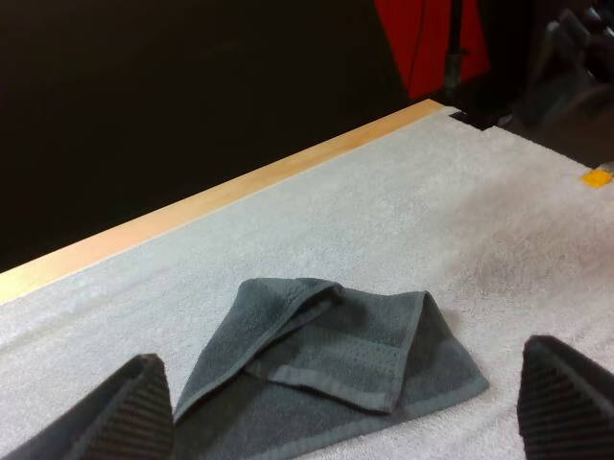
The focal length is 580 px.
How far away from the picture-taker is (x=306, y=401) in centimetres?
40.6

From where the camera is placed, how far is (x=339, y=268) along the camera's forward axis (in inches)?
22.79

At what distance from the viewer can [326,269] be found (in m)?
0.577

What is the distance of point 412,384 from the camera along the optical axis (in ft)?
1.325

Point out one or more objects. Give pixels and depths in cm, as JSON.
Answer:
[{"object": "loose towel", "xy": [331, 359], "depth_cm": 41.7}]

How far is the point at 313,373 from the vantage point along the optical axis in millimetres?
414
